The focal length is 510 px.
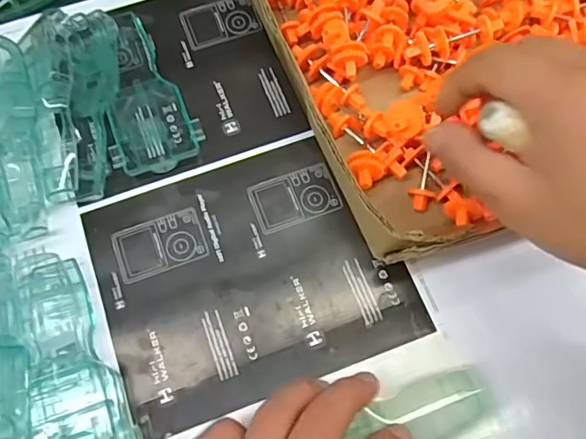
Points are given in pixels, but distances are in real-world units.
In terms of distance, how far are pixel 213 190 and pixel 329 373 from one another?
13.3 centimetres

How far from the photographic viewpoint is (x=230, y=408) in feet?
0.95

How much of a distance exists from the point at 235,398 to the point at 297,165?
0.15m

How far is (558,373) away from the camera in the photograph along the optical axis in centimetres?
30.8

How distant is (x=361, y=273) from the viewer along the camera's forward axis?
31.9cm

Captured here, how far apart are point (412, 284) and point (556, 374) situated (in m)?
0.09

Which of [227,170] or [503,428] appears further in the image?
[227,170]

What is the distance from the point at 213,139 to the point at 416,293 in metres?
0.16

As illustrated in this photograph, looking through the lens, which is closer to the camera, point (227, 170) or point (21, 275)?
point (21, 275)

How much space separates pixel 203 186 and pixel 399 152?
0.13 m

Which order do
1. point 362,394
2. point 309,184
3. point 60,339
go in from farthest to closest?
point 309,184, point 60,339, point 362,394

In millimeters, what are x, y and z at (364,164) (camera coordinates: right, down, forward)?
(42, -34, 313)

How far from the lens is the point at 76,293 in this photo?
0.28 m

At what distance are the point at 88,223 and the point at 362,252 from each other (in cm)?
17.6

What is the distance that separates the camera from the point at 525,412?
0.978 feet

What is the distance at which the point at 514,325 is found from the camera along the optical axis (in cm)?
31.5

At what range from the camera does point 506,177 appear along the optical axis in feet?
0.74

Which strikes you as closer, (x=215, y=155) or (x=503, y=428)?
(x=503, y=428)

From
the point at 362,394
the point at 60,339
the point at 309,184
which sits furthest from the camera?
the point at 309,184

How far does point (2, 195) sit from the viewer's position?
306 millimetres

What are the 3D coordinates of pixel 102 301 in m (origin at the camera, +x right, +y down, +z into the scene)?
(-0.117, 0.050, 0.304)

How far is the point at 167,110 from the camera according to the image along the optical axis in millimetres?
350

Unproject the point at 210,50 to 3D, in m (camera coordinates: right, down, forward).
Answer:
(-0.062, -0.125, 0.367)
